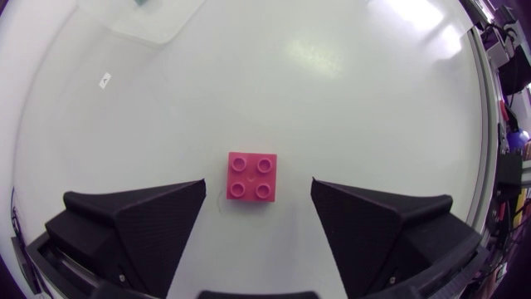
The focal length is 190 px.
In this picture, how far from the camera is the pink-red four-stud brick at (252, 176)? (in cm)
Approx. 11.9 centimetres
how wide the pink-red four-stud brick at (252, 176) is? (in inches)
Approx. 1.2 inches
